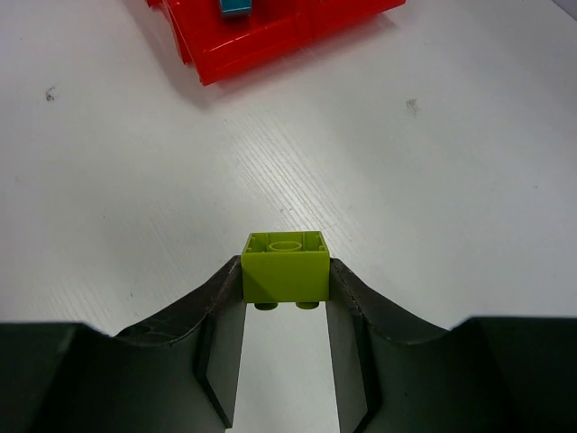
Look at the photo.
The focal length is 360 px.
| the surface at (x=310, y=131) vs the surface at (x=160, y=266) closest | the surface at (x=160, y=266) |
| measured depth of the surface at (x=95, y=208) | 30.0 cm |
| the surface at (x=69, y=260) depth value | 28.3 cm |
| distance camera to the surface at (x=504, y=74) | 38.3 cm |
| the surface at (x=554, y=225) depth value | 32.1 cm |
